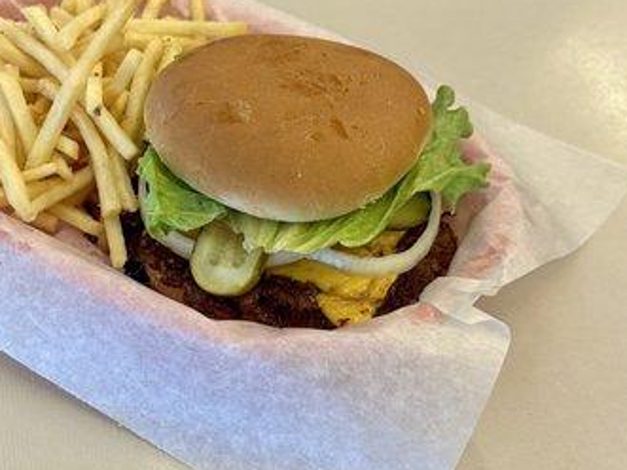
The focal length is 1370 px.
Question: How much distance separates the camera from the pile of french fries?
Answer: Around 0.51 metres.

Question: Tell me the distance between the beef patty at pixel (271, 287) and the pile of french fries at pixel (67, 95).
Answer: Around 0.10 metres.

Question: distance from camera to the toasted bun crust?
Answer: Around 0.48 metres.

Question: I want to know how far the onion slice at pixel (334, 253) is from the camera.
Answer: Around 0.49 metres.

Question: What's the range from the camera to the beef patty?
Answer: Around 0.50 metres.

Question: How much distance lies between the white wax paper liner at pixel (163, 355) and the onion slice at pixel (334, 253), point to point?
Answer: Around 0.07 metres.

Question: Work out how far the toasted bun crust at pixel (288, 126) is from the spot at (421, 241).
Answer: Around 0.07 metres.

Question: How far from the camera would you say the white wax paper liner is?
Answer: Around 0.47 metres.

